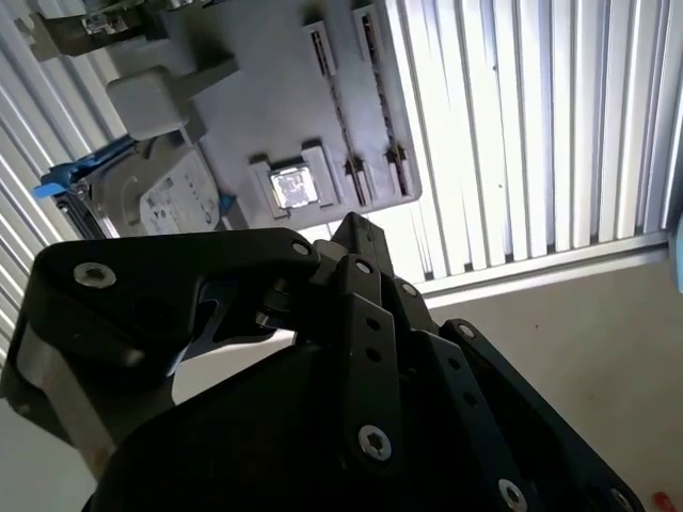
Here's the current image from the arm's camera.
How far away does the spot at <259, 30> sit from the point where this was shot? No need to be exact. Answer: ~30 cm
Is the gap between the camera and the spot at <424, 63> smaller than 43 cm? Answer yes or no. Answer: yes
distance from camera to the spot at <606, 162>? No need to be exact. Answer: ~36 cm
Measure the spot at <287, 198> to the spot at <353, 130>, straight line. No need to be exact. Answer: ~8 cm
What is the distance between the spot at <424, 63> and the spot at <606, 162>, measured point to point? No need to be exact. Answer: ~18 cm
In the actual world, the spot at <259, 30> is how far from the spot at <360, 99>? No need to be exact. Answer: ~9 cm
Is the spot at <360, 99> more distant from the camera than 57 cm? Answer yes or no. Answer: no
camera to the spot at <287, 198> distance pls
No need to be exact. Answer: ~36 cm
